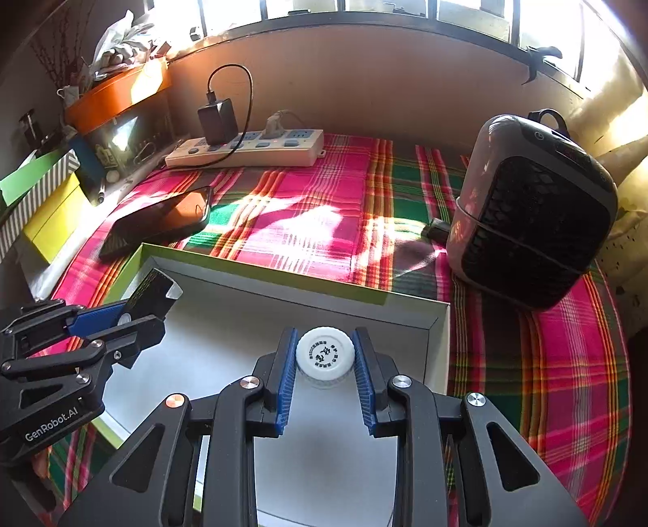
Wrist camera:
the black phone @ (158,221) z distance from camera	23.4 cm
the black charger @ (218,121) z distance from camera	28.2 cm
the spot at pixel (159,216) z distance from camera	23.9 cm
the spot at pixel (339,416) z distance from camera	12.7 cm
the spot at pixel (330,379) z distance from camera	10.0 cm
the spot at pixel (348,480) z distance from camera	10.3 cm
